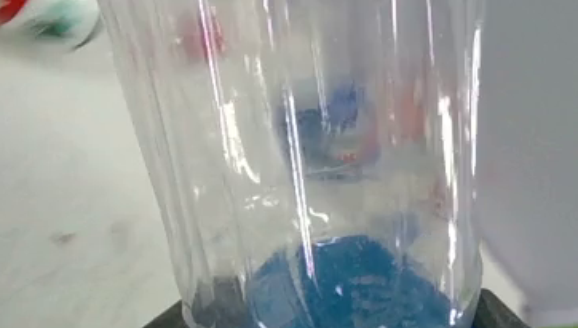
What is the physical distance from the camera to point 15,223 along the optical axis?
382 mm

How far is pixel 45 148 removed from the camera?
0.406 metres

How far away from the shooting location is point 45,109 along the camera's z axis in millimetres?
411

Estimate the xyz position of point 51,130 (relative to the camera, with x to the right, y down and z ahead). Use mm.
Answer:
(-131, -18, 410)

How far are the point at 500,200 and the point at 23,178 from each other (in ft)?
1.736

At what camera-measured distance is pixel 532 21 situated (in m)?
0.549

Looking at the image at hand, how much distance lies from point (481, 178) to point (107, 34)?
0.435m

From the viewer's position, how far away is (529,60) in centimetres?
58.0

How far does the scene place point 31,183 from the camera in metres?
0.395

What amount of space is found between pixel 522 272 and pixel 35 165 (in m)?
0.668

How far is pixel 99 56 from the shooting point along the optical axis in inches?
17.54

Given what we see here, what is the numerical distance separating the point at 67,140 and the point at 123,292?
9.4cm

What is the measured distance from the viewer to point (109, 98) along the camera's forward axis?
0.446 m

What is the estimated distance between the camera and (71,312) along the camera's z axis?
396 mm

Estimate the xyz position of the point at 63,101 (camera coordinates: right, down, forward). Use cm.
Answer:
(-12.8, -3.5, 42.0)

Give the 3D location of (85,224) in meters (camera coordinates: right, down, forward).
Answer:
(-0.116, 0.036, 0.415)
